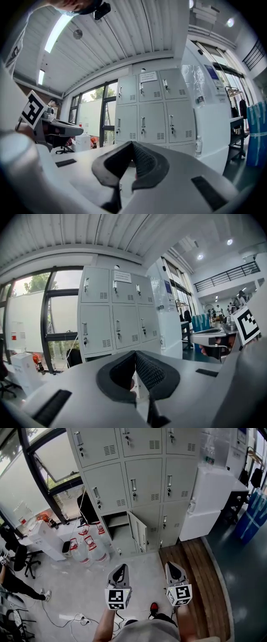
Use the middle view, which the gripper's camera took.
In this image, the depth of the spot at (85, 299) is roughly fifty-one centimetres.
Looking through the camera, the spot at (114, 344) is about sixty centimetres away.
From the viewpoint of this photo, the lockers at (117, 315) are sixty-four centimetres away.
The depth at the spot at (152, 373) is seven centimetres.
As for the spot at (194, 296) and the spot at (145, 372), the farther away is the spot at (194, 296).
Between the spot at (195, 295) and the spot at (87, 272), the lens is nearest to the spot at (87, 272).
The lockers at (117, 315) and the spot at (145, 372) sit about sixty centimetres from each other.
